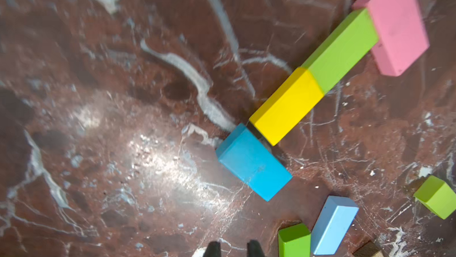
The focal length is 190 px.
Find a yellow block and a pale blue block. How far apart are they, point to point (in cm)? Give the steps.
Yellow block: at (299, 93), depth ~ 13.4 cm
Pale blue block: at (339, 211), depth ~ 18.7 cm
Difference across the image ~ 11.0 cm
Depth difference = 18.7 - 13.4 = 5.3 cm
Total distance = sqrt(difference across the image**2 + depth difference**2) = sqrt(11.0**2 + 5.3**2) = 12.2 cm
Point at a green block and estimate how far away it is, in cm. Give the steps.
Position in the image: (353, 38)
Edges: (329, 35), (356, 62)
Size in the image = sqrt((356 - 329)**2 + (62 - 35)**2) = 38 px
Physical size ~ 2.7 cm
Depth = focal length * physical size / size in the image = 190 * 2.7 / 38 = 13.5 cm
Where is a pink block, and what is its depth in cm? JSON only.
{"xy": [389, 0], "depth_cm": 12.3}
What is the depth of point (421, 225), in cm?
26.4
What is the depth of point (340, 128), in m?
0.170
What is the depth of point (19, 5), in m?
0.095
